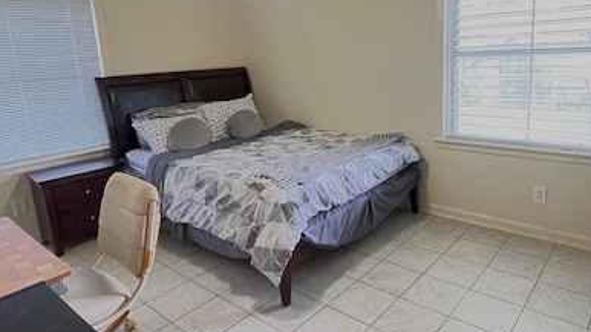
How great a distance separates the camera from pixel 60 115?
3493 mm

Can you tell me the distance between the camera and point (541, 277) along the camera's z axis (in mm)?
2348

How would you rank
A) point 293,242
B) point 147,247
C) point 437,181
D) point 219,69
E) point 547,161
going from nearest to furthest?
1. point 147,247
2. point 293,242
3. point 547,161
4. point 437,181
5. point 219,69

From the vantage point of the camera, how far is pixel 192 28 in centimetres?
409

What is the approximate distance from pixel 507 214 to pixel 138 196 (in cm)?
249

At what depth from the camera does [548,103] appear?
8.32ft

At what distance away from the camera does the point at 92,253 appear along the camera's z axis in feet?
10.7

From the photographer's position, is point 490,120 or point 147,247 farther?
point 490,120

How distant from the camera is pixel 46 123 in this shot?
11.3 feet

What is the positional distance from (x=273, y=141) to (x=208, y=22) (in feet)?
5.20

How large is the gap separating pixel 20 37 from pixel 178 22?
1263 millimetres

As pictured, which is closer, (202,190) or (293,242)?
(293,242)

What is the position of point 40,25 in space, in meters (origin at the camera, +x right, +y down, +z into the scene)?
(-1.93, -1.09, 3.29)

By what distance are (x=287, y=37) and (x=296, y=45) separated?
0.47ft

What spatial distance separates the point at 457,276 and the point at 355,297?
0.65 m

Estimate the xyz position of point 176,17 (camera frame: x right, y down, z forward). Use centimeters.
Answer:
(-112, -144, 397)

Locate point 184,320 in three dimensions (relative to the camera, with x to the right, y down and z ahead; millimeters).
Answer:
(-579, 822, 2342)

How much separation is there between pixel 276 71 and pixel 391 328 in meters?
2.84

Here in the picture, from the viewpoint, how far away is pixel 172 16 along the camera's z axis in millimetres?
3931

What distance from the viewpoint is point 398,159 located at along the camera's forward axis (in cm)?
303

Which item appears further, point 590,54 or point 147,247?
point 590,54

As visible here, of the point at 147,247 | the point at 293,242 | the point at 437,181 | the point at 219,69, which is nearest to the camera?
the point at 147,247

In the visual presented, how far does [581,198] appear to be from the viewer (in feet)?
8.25
